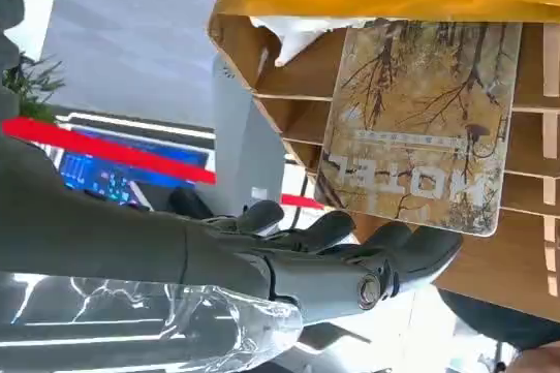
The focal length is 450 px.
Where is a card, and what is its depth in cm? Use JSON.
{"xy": [421, 122], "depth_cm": 12.3}
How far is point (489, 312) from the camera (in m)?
0.71
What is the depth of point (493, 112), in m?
0.11
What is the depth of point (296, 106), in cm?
17.8
